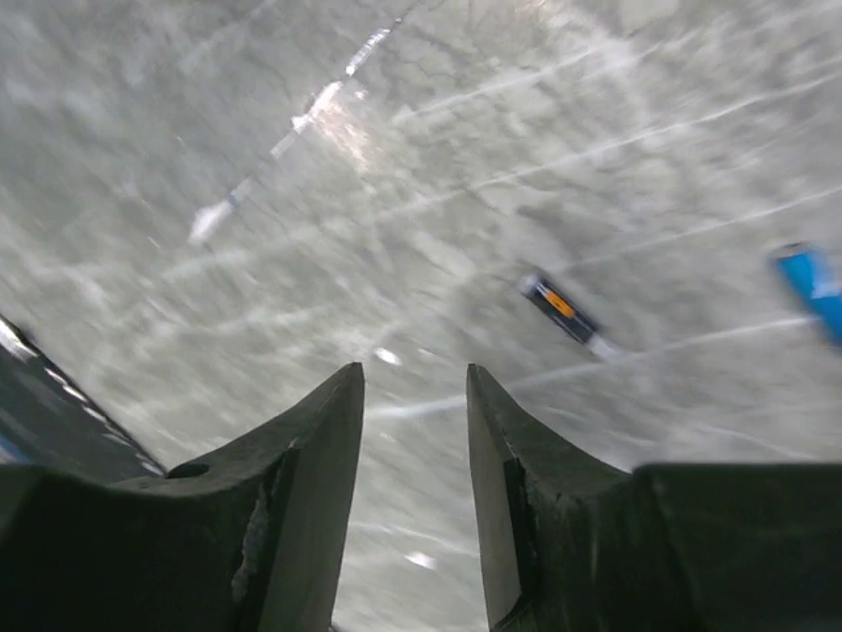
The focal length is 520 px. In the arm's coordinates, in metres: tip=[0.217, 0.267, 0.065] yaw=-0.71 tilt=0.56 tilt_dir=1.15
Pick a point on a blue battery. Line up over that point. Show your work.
Blue battery: at (803, 263)
Where the gripper would land: (441, 316)
Gap right in the picture ~ 0.115 m
Gap up in the picture ~ 0.029 m
Picture right, in the arm's axes = (cos(yaw), sin(yaw)) = (cos(-0.71), sin(-0.71)) = (0.758, -0.652)
Picture up, in the arm's axes = (-sin(yaw), cos(yaw)) = (0.652, 0.758)
Move = gap right * picture right + gap up * picture up = 0.115 * (0.758, -0.652) + 0.029 * (0.652, 0.758) = (0.106, -0.053) m
Target = tip + move = (0.217, 0.267) + (0.106, -0.053) = (0.323, 0.214) m
Distance to move = sqrt(0.106**2 + (-0.053)**2) = 0.119 m
Lined up already (within 0.02 m)? 0.119 >= 0.02, so no
